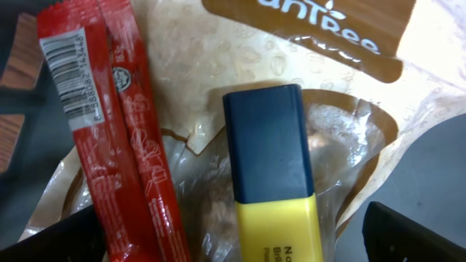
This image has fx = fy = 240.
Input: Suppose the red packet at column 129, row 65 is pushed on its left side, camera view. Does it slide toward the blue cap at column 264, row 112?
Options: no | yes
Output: yes
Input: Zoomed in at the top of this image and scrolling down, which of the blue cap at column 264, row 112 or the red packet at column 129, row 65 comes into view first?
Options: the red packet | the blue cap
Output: the red packet
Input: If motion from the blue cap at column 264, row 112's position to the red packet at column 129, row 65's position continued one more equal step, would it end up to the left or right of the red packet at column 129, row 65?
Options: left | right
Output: left
